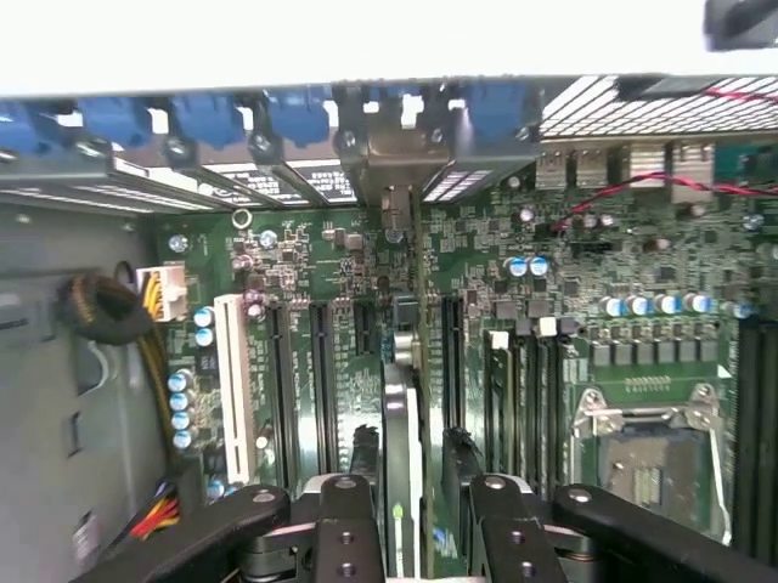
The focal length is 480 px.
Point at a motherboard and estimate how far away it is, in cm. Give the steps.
Location: (579, 333)
Edge pixels: (172, 406), (739, 337)
Apparent span = sqrt((739 - 172)**2 + (406 - 337)**2) = 571 px
Physical span ~ 27.2 cm
Depth = focal length * physical span / apparent span = 480 * 27.2 / 571 = 22.9 cm
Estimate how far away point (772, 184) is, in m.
0.22
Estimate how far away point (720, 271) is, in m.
0.23
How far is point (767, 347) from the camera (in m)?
0.23
